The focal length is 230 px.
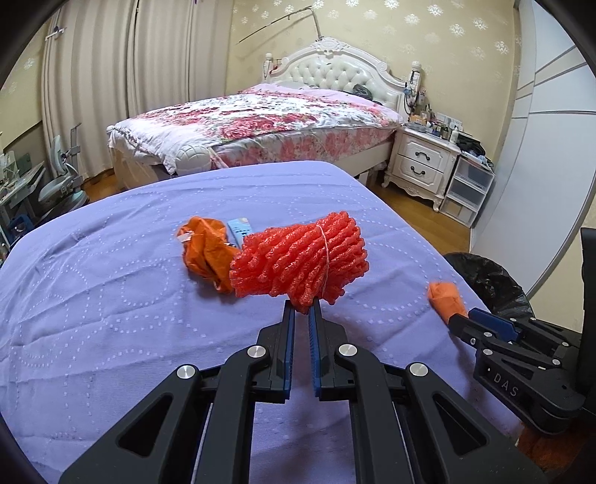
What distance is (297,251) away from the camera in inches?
4.35

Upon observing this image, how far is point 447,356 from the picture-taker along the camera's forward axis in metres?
0.14

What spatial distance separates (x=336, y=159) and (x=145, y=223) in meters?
0.98

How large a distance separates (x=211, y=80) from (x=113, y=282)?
10.548 feet

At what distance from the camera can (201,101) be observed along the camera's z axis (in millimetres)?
1491

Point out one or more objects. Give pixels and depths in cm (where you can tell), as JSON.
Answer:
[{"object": "red foam net", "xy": [300, 259]}, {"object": "purple desk", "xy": [111, 316], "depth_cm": 14.5}, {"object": "light blue packet", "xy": [240, 229], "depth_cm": 23.9}]

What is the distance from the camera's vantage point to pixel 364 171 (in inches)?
56.77

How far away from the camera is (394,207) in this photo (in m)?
1.57

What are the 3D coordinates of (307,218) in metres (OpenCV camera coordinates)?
(0.007, -0.037, 0.270)

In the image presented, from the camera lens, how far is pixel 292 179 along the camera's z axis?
35.1 cm

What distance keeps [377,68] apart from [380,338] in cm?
232.6

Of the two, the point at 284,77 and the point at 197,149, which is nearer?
the point at 197,149

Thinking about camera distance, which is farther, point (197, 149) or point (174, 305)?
point (197, 149)

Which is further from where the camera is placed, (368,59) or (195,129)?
(368,59)

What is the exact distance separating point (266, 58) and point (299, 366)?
3231 millimetres

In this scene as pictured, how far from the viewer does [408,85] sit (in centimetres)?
145.2

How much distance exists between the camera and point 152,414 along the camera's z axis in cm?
4.2

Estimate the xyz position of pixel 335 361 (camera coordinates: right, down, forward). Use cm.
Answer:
(1.2, 3.9, 7.3)
